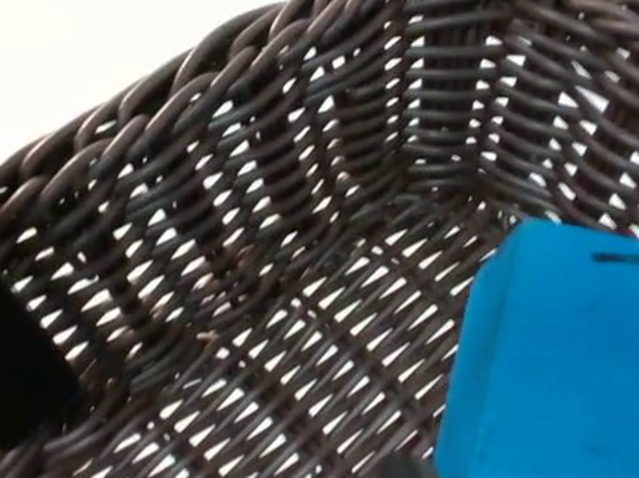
Give the depth of the spot at pixel (383, 202) relative to the camera.
=> About 0.27 m.
Looking at this photo, what's the depth of the spot at pixel (414, 239)?
=> About 0.27 m.
How much farther into the scene does the spot at pixel (36, 0) lie than the spot at pixel (448, 299)?
=> About 0.30 m.
the depth at the spot at pixel (458, 37)?
=> About 0.24 m.
Camera-to-spot at pixel (8, 427) range?
=> About 0.20 m.
Please tell me the depth of the spot at pixel (21, 333) as seen from the camera.
=> About 0.18 m.
How far apart, point to point, are the spot at pixel (383, 202) and the spot at pixel (448, 299)?
=> About 0.04 m.
